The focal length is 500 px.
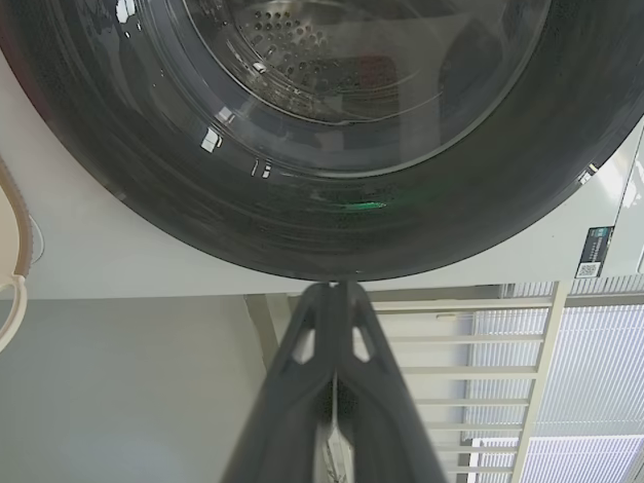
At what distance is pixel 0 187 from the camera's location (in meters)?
0.469

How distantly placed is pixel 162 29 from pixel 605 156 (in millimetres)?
374

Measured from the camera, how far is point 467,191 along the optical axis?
0.449 metres

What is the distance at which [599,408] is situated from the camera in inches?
83.03

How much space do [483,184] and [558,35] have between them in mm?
131

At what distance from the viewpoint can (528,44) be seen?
389 mm

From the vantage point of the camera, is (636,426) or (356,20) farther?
(636,426)

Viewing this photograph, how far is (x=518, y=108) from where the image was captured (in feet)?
1.332

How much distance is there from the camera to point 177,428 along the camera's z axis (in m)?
1.228

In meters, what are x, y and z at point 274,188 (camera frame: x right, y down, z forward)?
(-0.045, -0.052, 0.496)

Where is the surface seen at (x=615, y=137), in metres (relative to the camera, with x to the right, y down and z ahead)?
(0.228, -0.081, 0.378)

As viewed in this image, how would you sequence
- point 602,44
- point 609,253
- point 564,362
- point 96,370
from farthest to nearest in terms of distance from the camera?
1. point 564,362
2. point 96,370
3. point 609,253
4. point 602,44

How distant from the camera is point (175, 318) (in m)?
1.232

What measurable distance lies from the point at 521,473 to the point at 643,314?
2.989ft

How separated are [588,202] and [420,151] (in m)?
0.163

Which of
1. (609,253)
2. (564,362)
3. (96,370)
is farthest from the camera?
(564,362)

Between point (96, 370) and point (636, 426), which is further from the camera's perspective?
point (636, 426)

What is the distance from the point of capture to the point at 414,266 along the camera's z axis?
1.577ft

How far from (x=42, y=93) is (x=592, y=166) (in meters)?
0.450

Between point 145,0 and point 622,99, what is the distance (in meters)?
0.375

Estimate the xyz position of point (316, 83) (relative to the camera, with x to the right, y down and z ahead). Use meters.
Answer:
(-0.004, -0.145, 0.462)

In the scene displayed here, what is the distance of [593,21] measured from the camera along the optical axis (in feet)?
1.136

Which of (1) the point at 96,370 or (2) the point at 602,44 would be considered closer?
(2) the point at 602,44
